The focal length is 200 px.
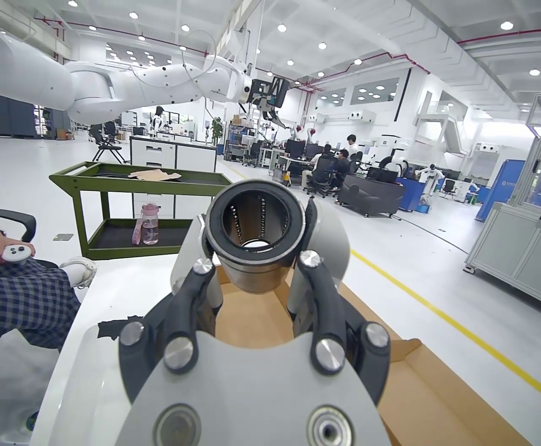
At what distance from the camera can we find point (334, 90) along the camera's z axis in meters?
7.136

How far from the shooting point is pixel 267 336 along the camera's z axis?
0.438 meters

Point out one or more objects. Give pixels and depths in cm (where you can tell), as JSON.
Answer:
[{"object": "box floor", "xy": [423, 402], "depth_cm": 32.2}, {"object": "green cart", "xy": [126, 177]}, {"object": "hollow bearing", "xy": [255, 228]}]

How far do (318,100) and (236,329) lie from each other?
8493 mm

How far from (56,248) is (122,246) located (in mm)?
1074

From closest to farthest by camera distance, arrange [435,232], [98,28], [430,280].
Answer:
1. [430,280]
2. [435,232]
3. [98,28]

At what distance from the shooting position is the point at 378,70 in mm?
6287

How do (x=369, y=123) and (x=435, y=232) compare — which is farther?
(x=369, y=123)

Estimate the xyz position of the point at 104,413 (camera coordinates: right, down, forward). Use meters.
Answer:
(-0.245, 0.298, 0.272)

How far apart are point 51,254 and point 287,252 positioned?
6.863 ft

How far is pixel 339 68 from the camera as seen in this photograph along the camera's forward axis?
21.881ft

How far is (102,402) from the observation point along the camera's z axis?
0.285 metres

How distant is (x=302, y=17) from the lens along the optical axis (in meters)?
3.997

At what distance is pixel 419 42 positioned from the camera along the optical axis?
135.28 inches

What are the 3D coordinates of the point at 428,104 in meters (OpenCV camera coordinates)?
(4.781, -3.287, 5.615)

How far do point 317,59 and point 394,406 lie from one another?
7.558 metres

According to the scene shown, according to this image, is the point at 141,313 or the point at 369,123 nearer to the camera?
the point at 141,313

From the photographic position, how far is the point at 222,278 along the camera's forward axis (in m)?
0.560
